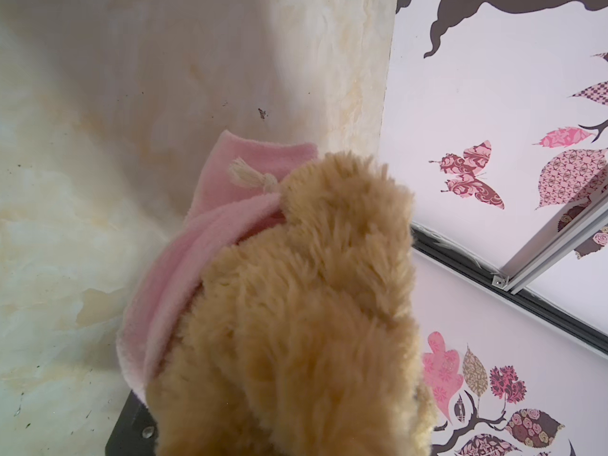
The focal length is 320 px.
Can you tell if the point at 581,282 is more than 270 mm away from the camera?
yes
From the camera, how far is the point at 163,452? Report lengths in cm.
approx. 9.0 cm
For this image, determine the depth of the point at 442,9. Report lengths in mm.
approx. 453 mm
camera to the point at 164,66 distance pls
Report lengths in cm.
approx. 20.4 cm
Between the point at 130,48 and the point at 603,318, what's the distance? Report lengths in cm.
approx. 100.8 cm
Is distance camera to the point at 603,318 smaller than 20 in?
no
